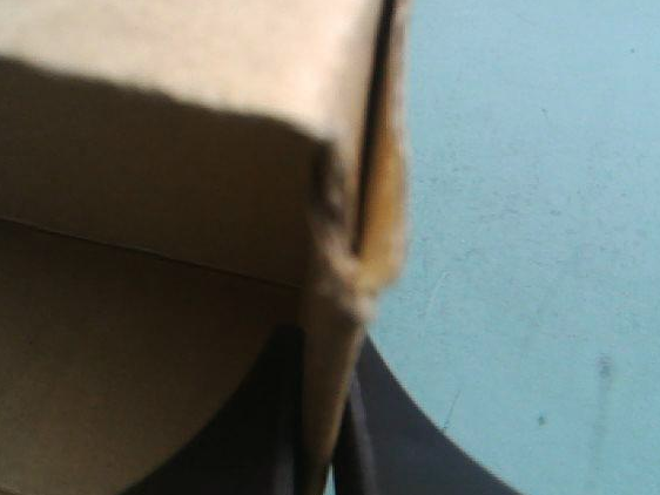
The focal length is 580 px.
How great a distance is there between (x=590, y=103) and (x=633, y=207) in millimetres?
71

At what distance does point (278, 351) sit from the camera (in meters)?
0.10

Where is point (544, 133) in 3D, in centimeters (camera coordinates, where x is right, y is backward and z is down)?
(11.4, -31.1, -6.1)

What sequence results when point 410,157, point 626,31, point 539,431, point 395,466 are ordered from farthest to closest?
point 626,31 > point 410,157 > point 539,431 > point 395,466

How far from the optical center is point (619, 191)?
29.5 cm

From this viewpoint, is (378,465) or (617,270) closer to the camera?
(378,465)

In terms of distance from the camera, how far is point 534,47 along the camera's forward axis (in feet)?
1.14

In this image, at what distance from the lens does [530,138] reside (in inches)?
12.09

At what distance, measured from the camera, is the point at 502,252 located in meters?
0.27

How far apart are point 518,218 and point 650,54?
0.17 metres

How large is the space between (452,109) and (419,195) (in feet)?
0.21

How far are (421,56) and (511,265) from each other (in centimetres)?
14.0

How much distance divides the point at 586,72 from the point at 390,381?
12.12 inches

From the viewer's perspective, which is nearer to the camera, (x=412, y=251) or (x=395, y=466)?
(x=395, y=466)

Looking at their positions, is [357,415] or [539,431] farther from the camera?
[539,431]

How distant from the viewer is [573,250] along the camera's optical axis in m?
0.27

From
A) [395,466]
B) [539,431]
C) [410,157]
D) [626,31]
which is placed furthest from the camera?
[626,31]

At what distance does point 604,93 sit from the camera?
333mm

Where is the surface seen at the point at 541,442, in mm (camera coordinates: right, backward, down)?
(78, -224, 72)

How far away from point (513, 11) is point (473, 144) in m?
0.12

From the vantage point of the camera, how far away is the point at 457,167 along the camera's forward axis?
291mm

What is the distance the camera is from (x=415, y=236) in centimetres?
26.5

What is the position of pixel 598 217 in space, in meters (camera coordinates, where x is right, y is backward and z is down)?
(0.128, -0.284, -0.015)
